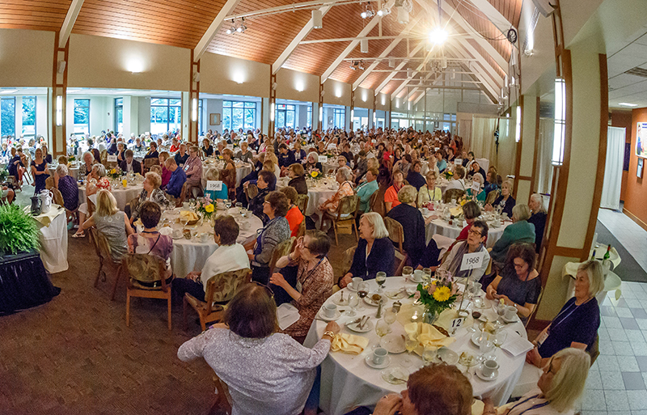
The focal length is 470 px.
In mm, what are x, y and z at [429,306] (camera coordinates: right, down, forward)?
(660, 617, 2938)

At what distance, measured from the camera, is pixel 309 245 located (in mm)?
3584

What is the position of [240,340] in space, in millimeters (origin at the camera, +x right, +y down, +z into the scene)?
(-423, 678, 2400)

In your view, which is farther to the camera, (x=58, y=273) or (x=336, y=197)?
(x=336, y=197)

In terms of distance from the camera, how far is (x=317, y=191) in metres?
8.59

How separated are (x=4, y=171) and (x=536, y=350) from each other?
8486mm

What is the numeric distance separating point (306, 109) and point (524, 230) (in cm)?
2857

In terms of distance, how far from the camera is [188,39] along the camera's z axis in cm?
1426

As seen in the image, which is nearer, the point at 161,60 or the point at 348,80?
the point at 161,60

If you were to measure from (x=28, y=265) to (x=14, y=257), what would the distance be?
188 millimetres

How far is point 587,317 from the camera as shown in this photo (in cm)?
312

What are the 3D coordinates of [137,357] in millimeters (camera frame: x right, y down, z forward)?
(-1637, 1314, 4125)

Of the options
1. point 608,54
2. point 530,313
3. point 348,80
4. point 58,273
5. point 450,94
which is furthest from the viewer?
point 450,94

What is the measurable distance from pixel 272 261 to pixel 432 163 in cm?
624

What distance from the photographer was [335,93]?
2483 centimetres

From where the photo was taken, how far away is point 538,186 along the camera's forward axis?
14.4m

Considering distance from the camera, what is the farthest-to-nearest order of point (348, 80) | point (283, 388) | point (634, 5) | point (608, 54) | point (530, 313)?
point (348, 80) > point (608, 54) > point (530, 313) > point (634, 5) > point (283, 388)

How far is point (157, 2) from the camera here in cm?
1195

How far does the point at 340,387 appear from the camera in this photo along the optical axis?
8.79 feet

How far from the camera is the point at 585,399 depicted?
376 centimetres

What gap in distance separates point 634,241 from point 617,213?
3.14 m

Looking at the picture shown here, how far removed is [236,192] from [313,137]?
9956mm

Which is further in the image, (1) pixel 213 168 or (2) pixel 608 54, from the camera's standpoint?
(1) pixel 213 168
